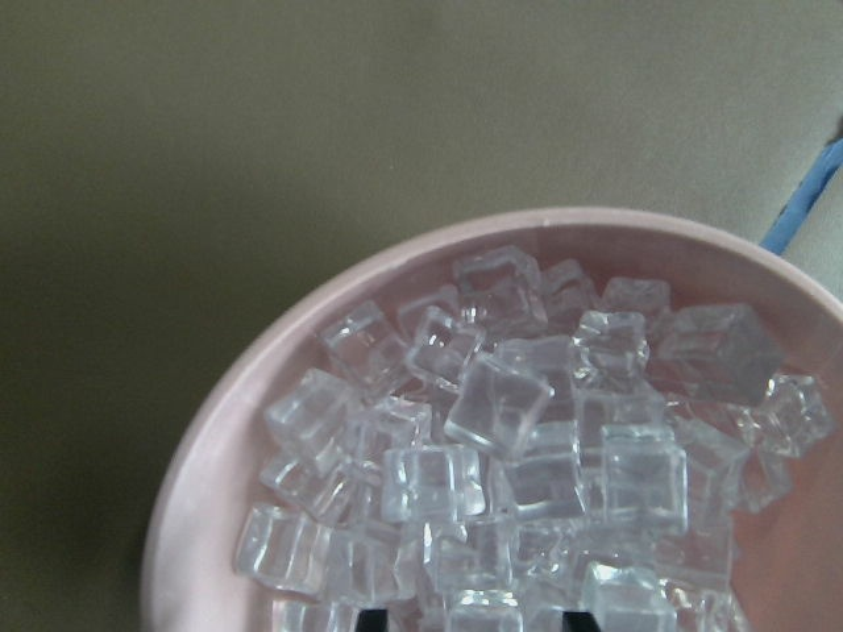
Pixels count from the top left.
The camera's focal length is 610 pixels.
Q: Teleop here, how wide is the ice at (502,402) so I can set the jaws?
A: approximately 22 millimetres
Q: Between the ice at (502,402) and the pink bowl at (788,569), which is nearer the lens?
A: the ice
